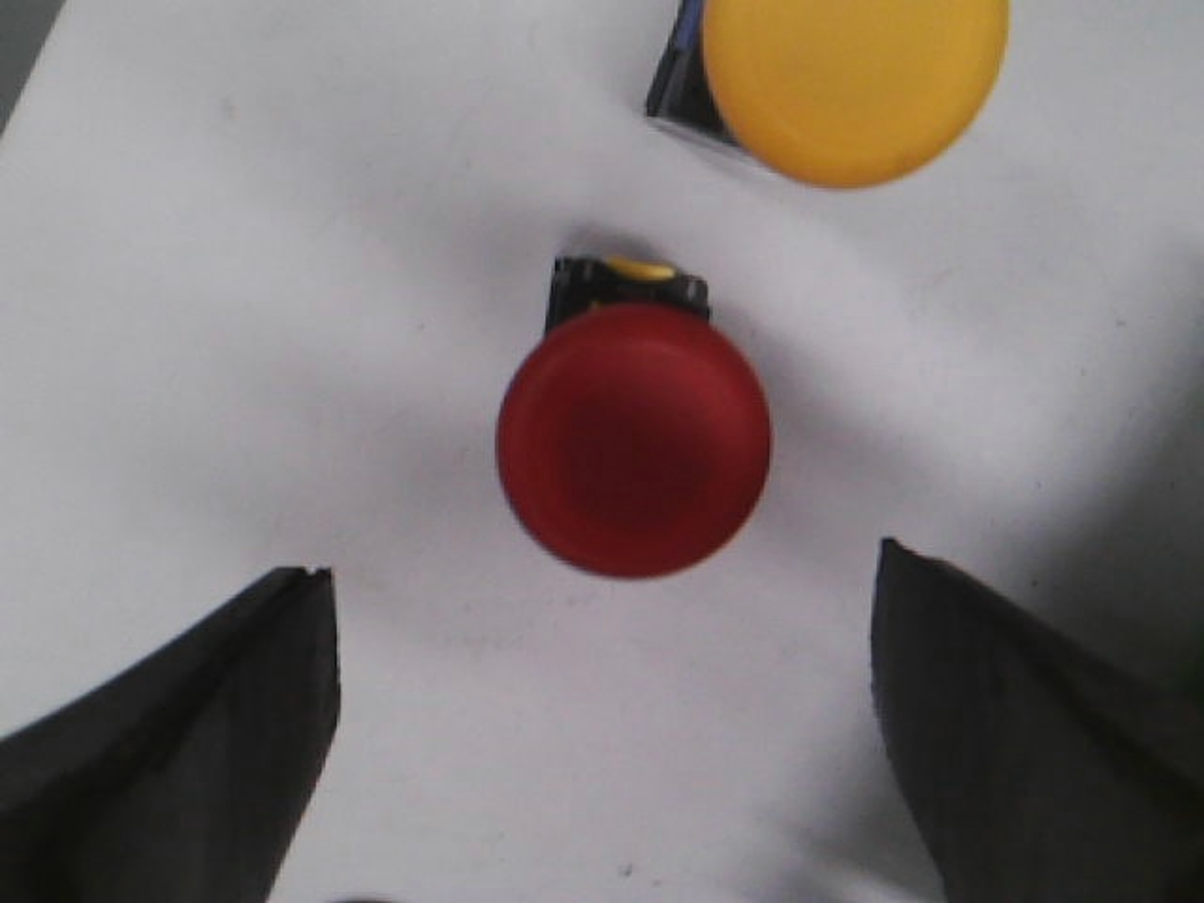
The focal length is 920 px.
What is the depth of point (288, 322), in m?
0.197
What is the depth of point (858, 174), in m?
0.121
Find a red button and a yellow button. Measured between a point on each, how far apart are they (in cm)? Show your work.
Red button: pixel (633, 439), depth ≈ 12.8 cm
Yellow button: pixel (855, 79), depth ≈ 11.8 cm
Offset across the image ≈ 5.4 cm
Depth offset = 12.8 - 11.8 = 1.0 cm
Total distance = √(offset across the image² + depth offset²) = √(5.4² + 1.0²) = 5.5 cm
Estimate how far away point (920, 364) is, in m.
0.204
